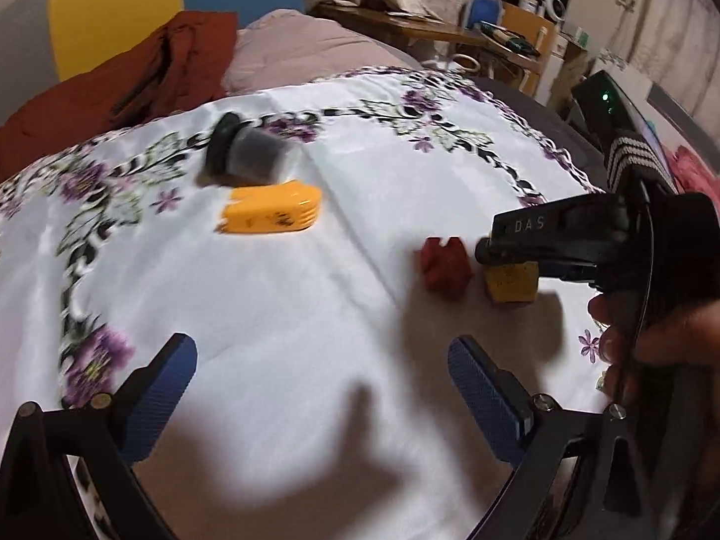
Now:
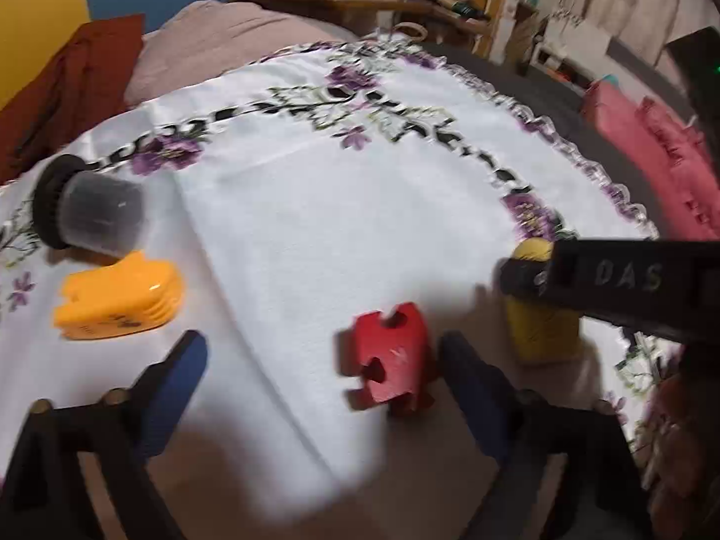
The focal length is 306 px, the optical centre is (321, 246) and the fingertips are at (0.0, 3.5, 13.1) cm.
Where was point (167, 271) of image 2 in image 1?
[319, 193]
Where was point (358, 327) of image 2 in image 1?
[428, 241]
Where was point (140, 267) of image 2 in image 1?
[299, 189]
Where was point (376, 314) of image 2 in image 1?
[437, 238]
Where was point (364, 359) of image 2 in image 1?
[431, 256]
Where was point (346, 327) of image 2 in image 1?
[418, 248]
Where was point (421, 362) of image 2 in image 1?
[462, 265]
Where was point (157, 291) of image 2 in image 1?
[311, 203]
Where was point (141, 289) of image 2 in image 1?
[301, 200]
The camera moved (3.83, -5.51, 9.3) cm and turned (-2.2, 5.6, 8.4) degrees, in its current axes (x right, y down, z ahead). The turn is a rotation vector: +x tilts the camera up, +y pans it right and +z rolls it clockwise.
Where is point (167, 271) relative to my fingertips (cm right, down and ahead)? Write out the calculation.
Same point in image 1: (319, 193)
Lens distortion: too large to triangulate
Estimated depth ≈ 12.2 cm
Right of the camera ≈ -6.8 cm
Down from the camera ≈ 1.1 cm
From the fingertips = (right, down, depth) - fingertips = (-6.8, 1.1, 12.2) - (0.0, 3.5, 13.1) = (-6.8, -2.4, -0.9) cm
Is that point where the fingertips would close? no
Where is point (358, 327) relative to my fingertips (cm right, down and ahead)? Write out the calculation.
Same point in image 1: (428, 241)
Lens distortion: small
Without the rotation = (428, 241) rotated by (2.2, -5.6, -8.4) degrees = (393, 217)
Shift in y = 217 - 327 = -110 px
Pixels from centre = 217 - 246 = -29 px
Depth = (focal length · move down - pixels from centre · move ahead) / shift = (306 · (-5.51) - (-29) · 9.3) / (-110) = (-1686.06 - (-269.7)) / (-110) = -1416.36 / (-110) = 12.9 cm
Right of the camera = (x - centre x) · depth / focal length = (358 - 321) · 12.9 / 306 = 1.6 cm
Down from the camera = (y - centre y) · depth / focal length = (327 - 246) · 12.9 / 306 = 3.4 cm
From the fingertips = (right, down, depth) - fingertips = (1.6, 3.4, 12.9) - (0.0, 3.5, 13.1) = (1.6, -0.1, -0.2) cm
Is that point where the fingertips would close? yes
